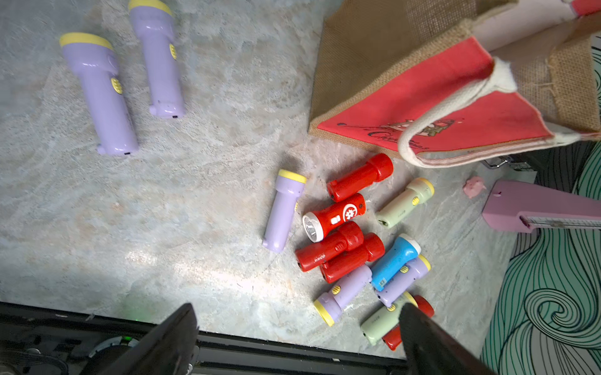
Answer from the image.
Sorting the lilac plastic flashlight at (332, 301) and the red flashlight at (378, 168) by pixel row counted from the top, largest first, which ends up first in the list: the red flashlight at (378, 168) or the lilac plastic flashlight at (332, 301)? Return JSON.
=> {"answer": "the lilac plastic flashlight"}
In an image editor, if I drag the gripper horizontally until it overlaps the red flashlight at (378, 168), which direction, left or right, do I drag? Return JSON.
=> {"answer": "right"}
